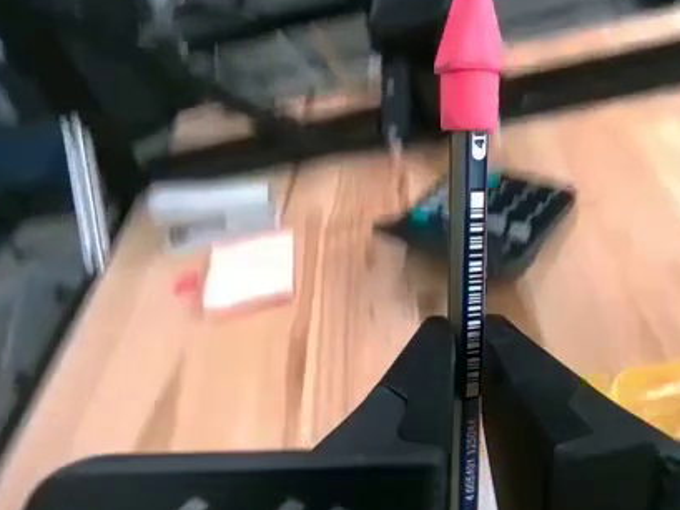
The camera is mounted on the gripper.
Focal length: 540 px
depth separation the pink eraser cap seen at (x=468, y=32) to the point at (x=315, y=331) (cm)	33.2
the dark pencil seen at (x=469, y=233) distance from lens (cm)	9.1
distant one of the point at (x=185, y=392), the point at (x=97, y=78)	point at (x=97, y=78)
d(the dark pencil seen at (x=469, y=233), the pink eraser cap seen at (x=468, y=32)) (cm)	3.5
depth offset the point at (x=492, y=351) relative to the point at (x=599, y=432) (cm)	2.6
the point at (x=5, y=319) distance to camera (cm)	56.6
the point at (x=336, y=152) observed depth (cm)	58.4
